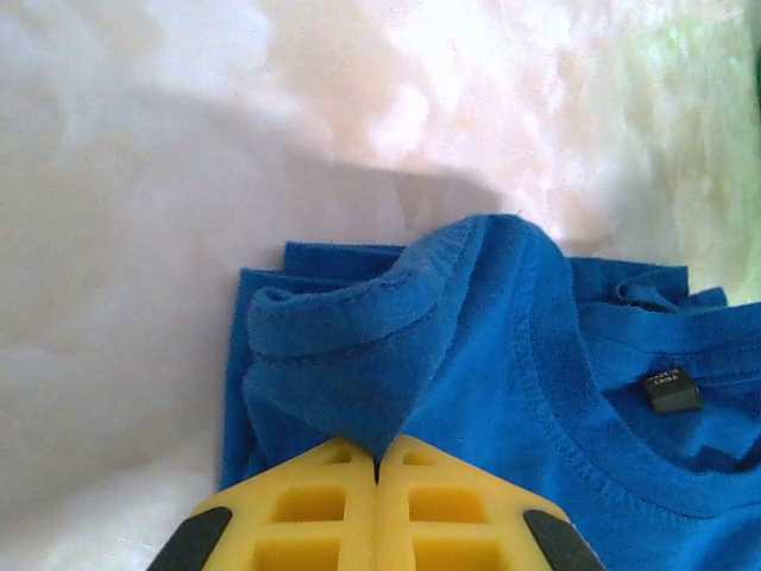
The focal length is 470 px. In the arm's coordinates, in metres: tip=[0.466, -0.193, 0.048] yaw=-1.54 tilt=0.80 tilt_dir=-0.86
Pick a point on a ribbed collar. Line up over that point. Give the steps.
Ribbed collar: at (572, 406)
Going straight down, the gripper lands at: (299, 426)
Offset right in the picture ≈ 0.075 m
Offset up in the picture ≈ 0.001 m
Picture right, in the arm's axes = (cos(yaw), sin(yaw)) = (cos(-1.54), sin(-1.54)) = (0.031, -1.000)
Picture up, in the arm's axes = (-sin(yaw), cos(yaw)) = (1.000, 0.031)
Move = offset right · picture right + offset up · picture up = 0.075 · (0.031, -1.000) + 0.001 · (1.000, 0.031) = (0.003, -0.075) m
Goal = tip + move = (0.466, -0.193) + (0.003, -0.075) = (0.469, -0.268) m
Distance to move = √(0.003² + (-0.075)²) = 0.075 m
Lined up before moving (within 0.02 m)? 0.075 ≥ 0.02, so no
